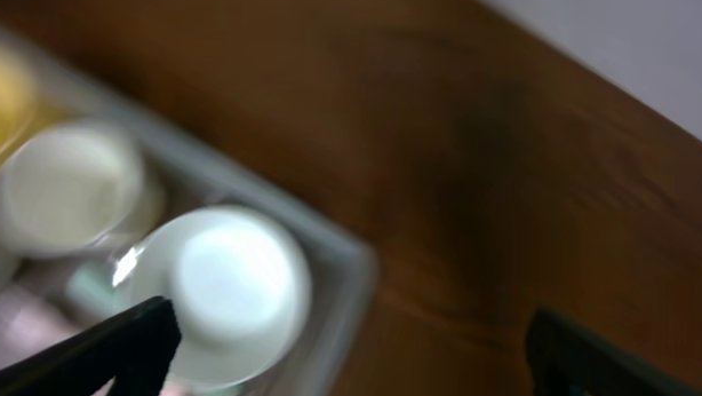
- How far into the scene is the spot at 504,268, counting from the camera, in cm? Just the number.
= 37.5
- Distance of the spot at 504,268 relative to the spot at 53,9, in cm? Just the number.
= 49.3
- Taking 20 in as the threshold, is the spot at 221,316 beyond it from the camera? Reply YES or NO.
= NO
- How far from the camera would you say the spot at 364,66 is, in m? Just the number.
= 0.382
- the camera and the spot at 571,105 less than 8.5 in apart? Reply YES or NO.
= NO
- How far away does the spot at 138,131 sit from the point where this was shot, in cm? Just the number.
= 32.8
